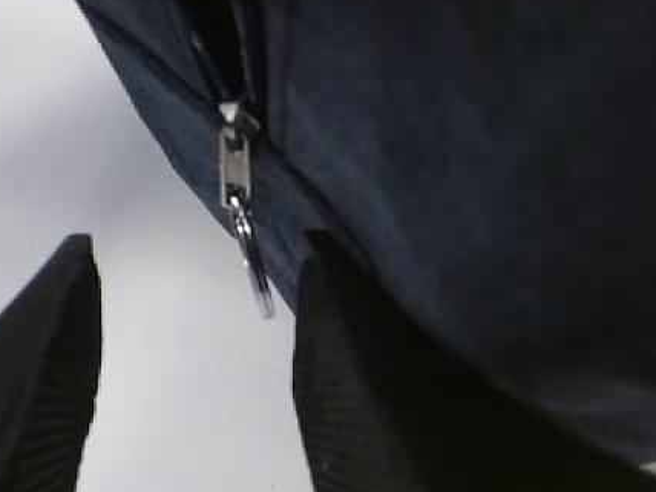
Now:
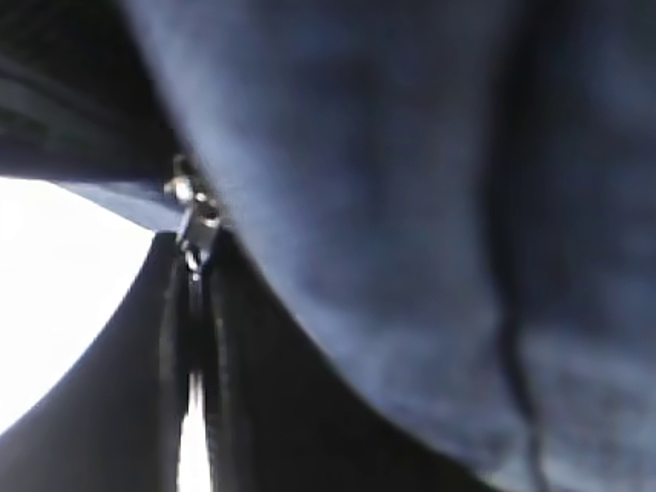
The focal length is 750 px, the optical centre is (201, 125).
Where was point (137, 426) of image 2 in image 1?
on the gripper
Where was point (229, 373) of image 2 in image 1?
on the gripper
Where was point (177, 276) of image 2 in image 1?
on the gripper
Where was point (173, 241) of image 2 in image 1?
on the gripper
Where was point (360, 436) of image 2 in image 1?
on the gripper
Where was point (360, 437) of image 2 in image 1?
on the gripper
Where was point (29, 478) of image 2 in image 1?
on the gripper
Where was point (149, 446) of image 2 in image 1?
on the gripper
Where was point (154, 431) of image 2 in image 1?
on the gripper
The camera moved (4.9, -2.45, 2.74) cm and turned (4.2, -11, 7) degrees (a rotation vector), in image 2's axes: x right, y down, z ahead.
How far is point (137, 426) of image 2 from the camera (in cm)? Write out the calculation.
Same point in image 1: it moves with the camera, so can't triangulate
Depth ≈ 6.9 cm
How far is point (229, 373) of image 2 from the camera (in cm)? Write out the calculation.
Same point in image 1: it moves with the camera, so can't triangulate
Depth ≈ 8.0 cm
